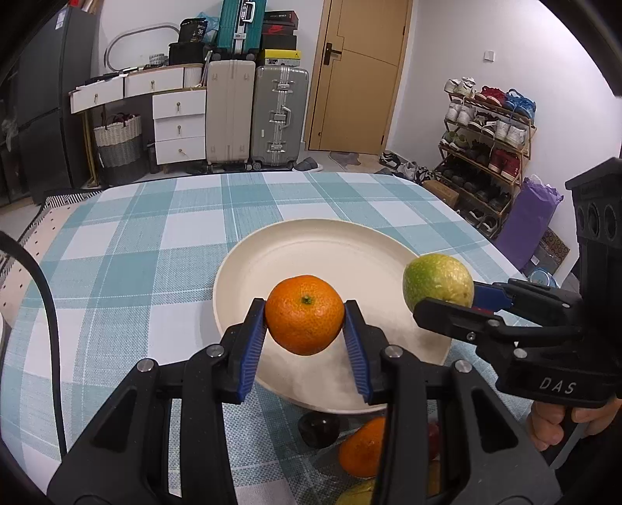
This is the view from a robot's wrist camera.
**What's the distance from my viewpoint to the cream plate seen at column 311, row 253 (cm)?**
Depth: 28.5 cm.

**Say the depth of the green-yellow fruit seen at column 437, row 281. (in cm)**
13.2 cm or so.

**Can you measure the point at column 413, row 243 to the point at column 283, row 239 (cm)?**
About 21.5 cm.

